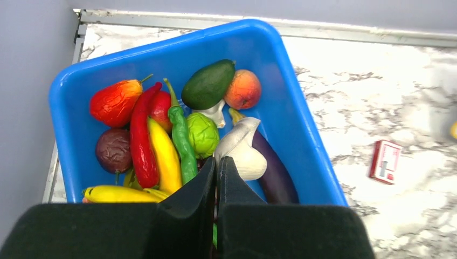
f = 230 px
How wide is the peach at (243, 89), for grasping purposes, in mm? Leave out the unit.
52
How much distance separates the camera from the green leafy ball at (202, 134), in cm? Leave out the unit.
34.4
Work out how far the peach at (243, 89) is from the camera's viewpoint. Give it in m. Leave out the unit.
0.365
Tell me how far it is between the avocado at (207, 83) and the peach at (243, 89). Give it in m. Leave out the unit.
0.059
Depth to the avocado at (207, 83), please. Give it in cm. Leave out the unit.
33.9
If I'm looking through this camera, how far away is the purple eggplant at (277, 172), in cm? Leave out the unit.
35.2
